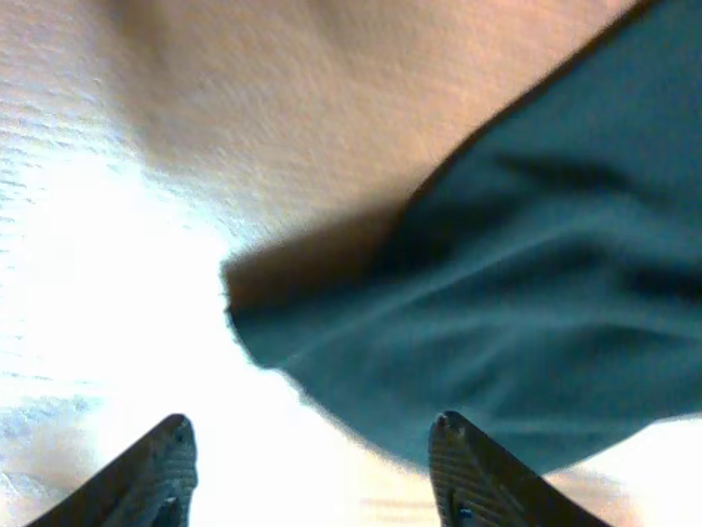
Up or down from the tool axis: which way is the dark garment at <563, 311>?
down

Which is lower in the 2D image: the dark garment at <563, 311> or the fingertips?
the fingertips

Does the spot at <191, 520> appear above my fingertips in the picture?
no

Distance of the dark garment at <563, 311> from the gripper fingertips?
181mm

